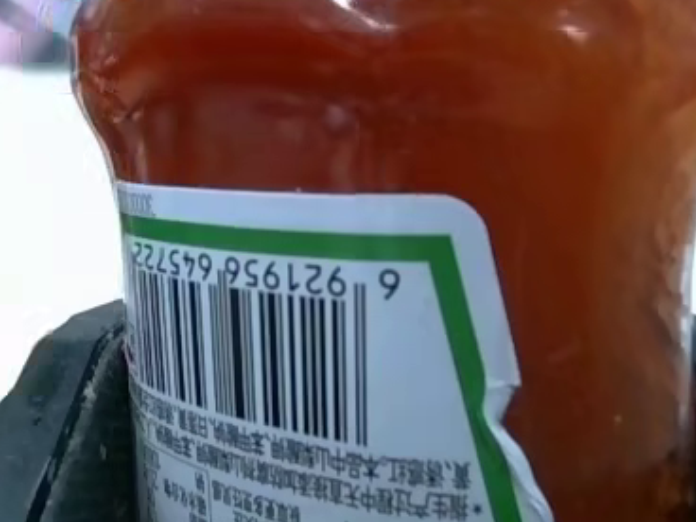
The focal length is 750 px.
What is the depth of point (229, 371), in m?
0.063
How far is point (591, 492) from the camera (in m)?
0.060
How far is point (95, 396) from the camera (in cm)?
7.3
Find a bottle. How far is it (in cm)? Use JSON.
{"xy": [418, 263], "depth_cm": 5.7}
